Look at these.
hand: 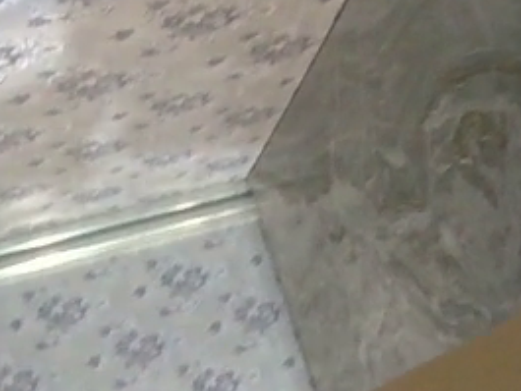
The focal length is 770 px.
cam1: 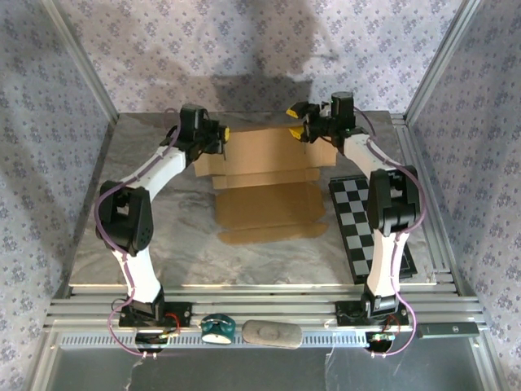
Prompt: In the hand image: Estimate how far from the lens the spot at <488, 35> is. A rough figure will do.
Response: about 14 in

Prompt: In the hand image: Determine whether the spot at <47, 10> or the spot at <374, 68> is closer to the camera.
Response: the spot at <47, 10>

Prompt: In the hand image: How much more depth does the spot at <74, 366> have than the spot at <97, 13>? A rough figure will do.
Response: about 13 in

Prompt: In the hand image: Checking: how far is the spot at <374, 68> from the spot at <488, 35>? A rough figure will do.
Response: about 5 in

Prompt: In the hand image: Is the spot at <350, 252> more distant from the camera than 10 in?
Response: yes

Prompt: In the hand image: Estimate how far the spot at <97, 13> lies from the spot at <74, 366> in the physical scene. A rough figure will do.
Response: about 17 in

